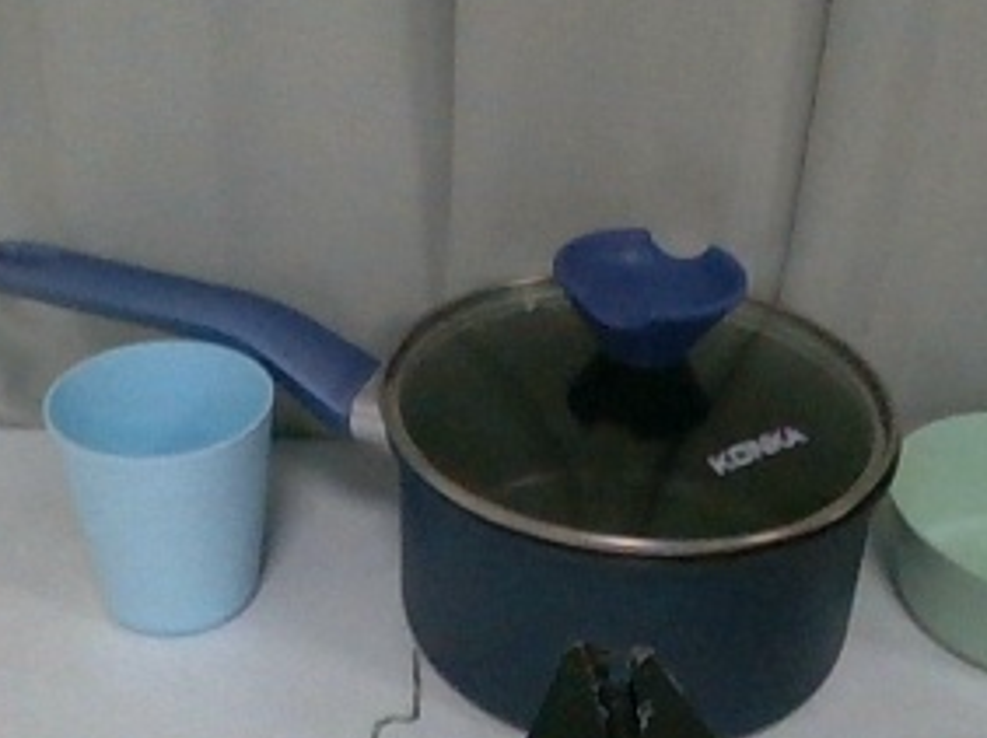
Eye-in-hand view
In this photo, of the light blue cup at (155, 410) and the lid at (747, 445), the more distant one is the light blue cup.
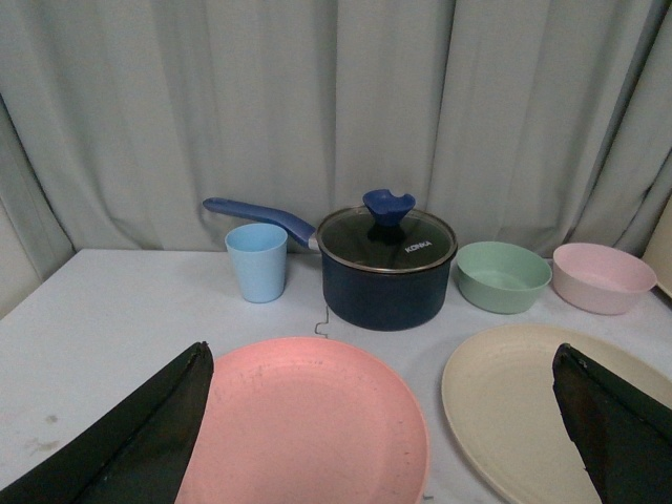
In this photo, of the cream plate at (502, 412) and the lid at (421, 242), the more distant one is the lid.
